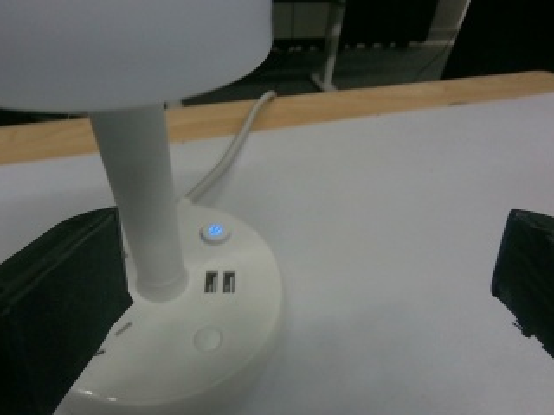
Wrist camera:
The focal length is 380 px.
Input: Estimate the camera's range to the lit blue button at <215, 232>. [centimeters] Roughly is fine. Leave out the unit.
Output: 20
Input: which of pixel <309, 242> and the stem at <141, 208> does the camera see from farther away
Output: pixel <309, 242>
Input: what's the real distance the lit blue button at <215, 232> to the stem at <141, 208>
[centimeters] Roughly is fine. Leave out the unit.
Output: 7
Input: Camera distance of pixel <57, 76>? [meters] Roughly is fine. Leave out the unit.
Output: 0.08
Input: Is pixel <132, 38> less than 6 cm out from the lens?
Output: no
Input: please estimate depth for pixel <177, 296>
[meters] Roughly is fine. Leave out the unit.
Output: 0.17
